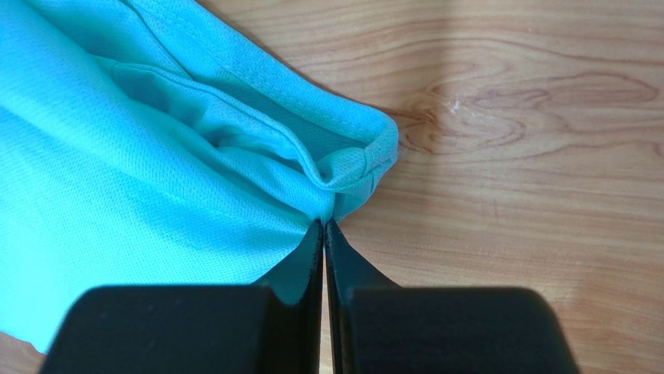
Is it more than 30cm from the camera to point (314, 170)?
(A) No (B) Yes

A

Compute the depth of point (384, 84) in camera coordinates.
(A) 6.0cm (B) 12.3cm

B

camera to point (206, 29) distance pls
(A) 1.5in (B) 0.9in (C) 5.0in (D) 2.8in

C

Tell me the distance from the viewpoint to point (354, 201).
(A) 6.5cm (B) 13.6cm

B

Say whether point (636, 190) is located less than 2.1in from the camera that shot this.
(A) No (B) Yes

A

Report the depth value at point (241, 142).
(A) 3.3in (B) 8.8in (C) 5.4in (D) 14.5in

C

